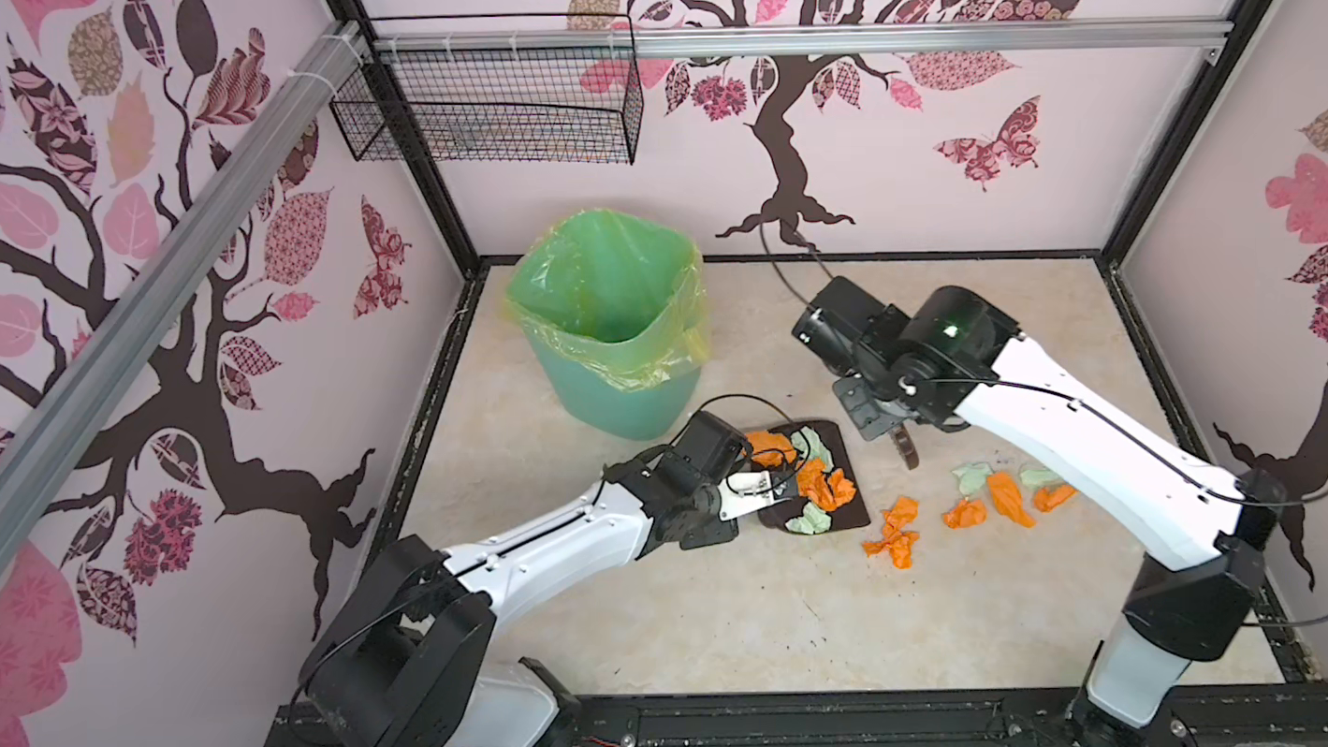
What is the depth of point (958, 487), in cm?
94.4
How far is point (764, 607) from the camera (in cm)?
85.4
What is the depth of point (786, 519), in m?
0.876
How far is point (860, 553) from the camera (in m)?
0.892
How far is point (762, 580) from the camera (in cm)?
87.9
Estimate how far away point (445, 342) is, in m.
1.179
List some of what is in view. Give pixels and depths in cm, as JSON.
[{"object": "green bin with liner", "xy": [611, 307], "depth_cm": 107.5}, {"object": "orange scrap", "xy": [896, 519], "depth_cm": 90.1}]
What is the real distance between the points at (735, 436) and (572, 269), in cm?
38.3
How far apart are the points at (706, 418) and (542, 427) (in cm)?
42.2
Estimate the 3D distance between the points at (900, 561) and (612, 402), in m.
0.423
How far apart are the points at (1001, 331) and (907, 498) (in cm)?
51.0
